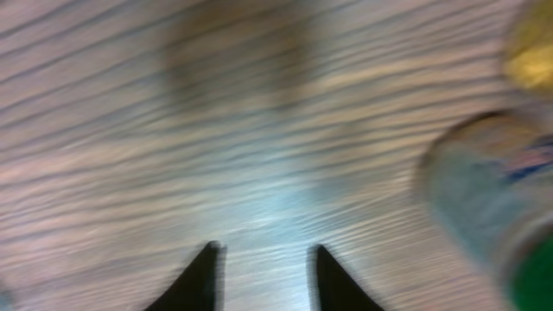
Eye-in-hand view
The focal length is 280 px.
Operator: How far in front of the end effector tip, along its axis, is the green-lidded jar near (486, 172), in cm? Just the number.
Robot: 3.6
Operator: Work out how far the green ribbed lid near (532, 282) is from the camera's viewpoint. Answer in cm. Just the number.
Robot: 10.0
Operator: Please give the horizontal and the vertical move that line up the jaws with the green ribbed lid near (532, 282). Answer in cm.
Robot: right 9.3 and down 1.2
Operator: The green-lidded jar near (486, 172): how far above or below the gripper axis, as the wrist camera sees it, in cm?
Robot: up 1.3
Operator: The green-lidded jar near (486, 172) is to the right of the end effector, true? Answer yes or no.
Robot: Yes.
